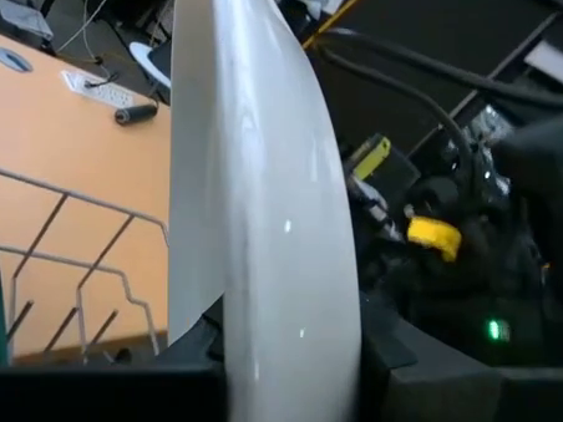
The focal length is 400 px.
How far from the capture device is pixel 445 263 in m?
0.223

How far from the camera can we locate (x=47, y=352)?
0.338 m

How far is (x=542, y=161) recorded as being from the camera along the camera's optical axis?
0.205 m

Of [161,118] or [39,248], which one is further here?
[161,118]

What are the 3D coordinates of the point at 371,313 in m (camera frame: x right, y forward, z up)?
(0.017, 0.078, -0.019)

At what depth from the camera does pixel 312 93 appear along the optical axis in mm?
86

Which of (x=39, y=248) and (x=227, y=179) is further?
(x=39, y=248)

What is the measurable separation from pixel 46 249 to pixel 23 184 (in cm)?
10.8

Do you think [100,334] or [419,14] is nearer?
[100,334]

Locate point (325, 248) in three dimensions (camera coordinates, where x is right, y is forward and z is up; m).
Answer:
(0.008, 0.074, -0.007)

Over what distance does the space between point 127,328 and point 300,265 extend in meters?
0.405

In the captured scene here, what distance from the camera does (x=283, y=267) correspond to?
67mm

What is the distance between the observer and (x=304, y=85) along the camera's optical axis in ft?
0.278

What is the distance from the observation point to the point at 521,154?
21.0 cm

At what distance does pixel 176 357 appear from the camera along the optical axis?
5.8 cm

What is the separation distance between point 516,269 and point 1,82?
0.736m

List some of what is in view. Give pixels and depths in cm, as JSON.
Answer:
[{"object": "white plate", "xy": [264, 202], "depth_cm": 6.7}]

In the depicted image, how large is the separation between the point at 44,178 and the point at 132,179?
165 millimetres
